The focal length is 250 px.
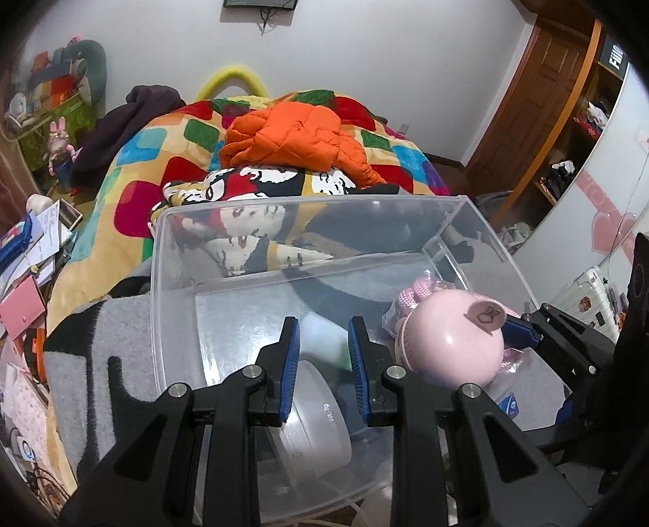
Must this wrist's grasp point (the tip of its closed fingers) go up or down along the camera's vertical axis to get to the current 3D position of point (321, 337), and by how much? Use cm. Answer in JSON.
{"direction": "down", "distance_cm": 2.1}

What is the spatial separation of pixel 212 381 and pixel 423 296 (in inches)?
6.46

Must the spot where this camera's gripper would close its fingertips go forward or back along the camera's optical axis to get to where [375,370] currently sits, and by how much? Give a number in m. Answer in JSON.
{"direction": "back", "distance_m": 0.051}

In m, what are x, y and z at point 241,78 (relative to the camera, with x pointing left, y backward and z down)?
(0.501, -1.143, -1.109)

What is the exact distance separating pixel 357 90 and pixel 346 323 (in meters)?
1.762

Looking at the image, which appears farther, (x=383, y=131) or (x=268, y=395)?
(x=383, y=131)

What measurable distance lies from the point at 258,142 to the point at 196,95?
1394 millimetres

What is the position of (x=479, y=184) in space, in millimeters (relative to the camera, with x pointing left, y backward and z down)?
(-1481, -1980, -739)

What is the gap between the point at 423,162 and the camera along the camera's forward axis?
26.33 inches

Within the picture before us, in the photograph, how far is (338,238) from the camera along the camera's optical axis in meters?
0.193

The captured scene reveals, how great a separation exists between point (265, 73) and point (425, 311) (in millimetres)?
1643

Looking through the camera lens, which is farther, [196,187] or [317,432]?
[196,187]

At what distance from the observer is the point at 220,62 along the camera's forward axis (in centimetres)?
101.9

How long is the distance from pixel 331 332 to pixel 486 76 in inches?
95.78

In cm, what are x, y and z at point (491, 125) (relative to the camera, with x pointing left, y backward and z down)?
(-154.9, -166.7, -126.8)

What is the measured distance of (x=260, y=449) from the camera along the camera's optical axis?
0.387 ft

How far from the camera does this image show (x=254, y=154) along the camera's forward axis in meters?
0.321

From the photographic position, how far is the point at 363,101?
4.952 ft

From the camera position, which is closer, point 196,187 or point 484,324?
point 484,324

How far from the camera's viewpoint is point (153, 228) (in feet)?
1.141

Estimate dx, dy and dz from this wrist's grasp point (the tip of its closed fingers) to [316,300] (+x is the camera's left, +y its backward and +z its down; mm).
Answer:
(6, -63, -5)

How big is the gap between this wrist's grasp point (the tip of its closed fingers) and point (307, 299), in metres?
0.063

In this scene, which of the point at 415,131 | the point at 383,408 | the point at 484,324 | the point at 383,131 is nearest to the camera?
the point at 383,408

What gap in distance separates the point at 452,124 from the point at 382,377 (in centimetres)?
241.3

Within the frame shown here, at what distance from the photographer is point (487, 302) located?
0.097m

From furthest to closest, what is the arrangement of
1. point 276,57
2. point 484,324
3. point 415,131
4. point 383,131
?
point 415,131
point 276,57
point 383,131
point 484,324

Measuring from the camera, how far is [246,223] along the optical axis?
0.148 metres
